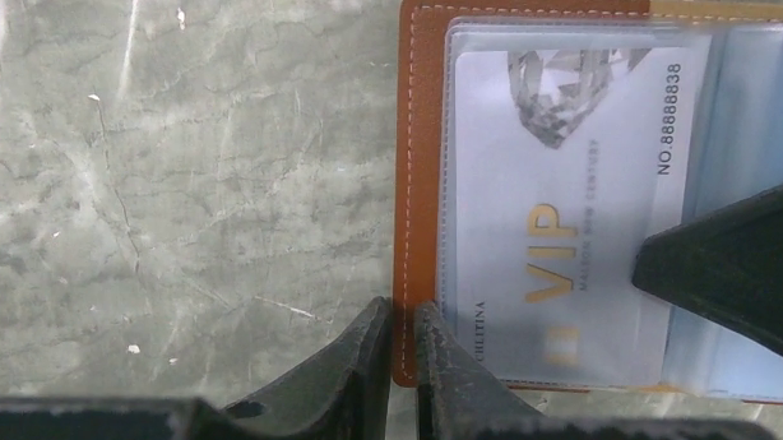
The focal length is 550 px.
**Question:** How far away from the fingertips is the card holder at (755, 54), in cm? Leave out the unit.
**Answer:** 10.5

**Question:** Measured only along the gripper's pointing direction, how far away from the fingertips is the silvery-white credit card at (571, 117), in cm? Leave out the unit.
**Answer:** 2.5

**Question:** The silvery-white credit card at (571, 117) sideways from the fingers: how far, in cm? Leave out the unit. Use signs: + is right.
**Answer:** 4.1

